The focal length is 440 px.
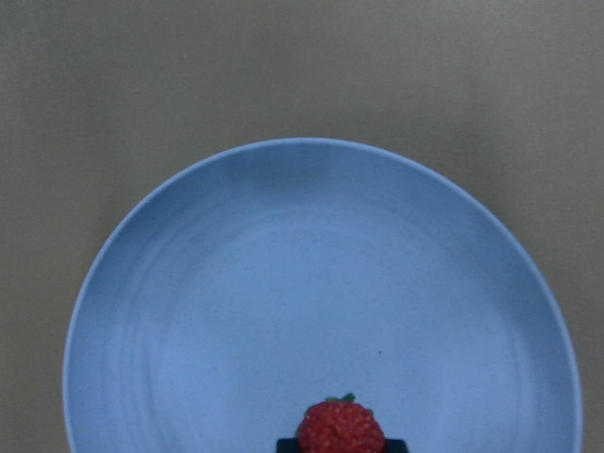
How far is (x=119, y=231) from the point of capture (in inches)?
7.95

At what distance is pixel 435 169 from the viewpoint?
0.207m

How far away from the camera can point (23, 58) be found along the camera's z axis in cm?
24.9

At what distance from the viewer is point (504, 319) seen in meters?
0.192

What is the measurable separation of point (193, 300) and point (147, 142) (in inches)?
3.48

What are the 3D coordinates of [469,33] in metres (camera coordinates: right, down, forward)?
(0.079, -0.091, 0.206)

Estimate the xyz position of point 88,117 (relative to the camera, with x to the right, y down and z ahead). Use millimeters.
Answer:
(-119, -59, 240)

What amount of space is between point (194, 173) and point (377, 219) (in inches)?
3.41

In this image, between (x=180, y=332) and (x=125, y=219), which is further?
(x=180, y=332)

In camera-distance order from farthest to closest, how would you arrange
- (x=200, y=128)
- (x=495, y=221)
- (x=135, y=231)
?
1. (x=200, y=128)
2. (x=135, y=231)
3. (x=495, y=221)

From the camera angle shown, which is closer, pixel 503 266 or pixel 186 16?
pixel 503 266

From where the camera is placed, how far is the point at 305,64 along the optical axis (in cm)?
21.9

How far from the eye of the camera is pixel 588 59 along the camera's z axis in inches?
7.76

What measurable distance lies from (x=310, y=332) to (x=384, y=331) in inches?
1.40

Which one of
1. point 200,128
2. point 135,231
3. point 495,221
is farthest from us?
point 200,128

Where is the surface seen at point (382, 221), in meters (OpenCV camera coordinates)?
(0.037, -0.002, 0.205)

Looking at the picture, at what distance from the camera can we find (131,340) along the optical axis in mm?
217

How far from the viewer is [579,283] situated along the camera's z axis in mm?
196

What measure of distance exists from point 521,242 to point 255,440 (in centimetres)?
15.9

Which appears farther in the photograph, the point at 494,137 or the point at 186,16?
the point at 186,16

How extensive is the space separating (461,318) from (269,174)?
0.110 meters

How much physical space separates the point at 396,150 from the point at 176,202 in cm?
10.8

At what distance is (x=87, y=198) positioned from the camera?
240mm
